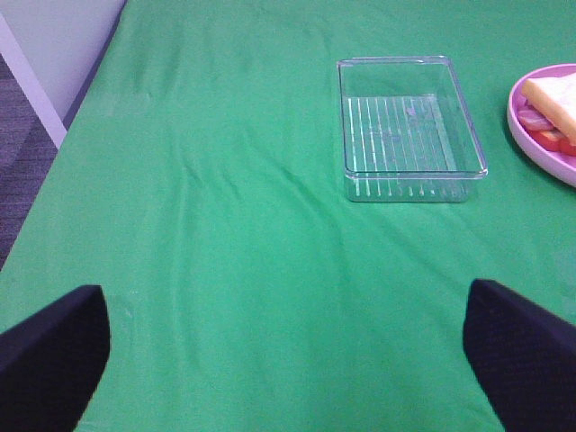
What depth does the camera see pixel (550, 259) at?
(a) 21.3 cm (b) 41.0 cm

b

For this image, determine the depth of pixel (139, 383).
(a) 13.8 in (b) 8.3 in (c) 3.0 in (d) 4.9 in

a

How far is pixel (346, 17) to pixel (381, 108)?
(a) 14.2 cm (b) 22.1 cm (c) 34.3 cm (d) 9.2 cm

b

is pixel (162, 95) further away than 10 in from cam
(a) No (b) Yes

b

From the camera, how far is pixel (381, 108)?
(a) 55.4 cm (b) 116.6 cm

a

